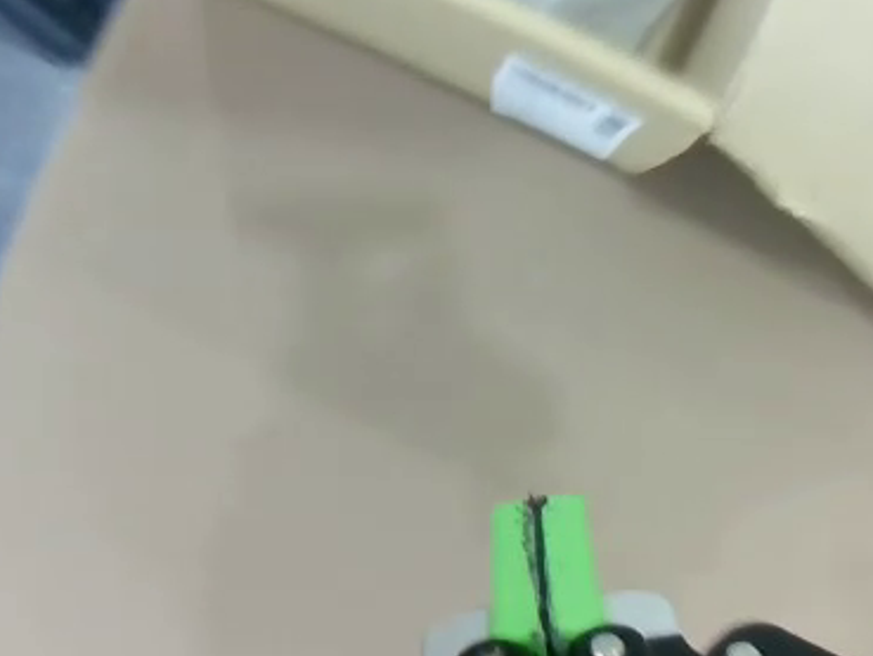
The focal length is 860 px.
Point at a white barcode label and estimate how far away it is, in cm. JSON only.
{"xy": [580, 105], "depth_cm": 27.6}
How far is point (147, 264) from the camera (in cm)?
36.7
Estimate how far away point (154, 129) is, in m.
0.362
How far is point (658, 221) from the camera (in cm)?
36.4
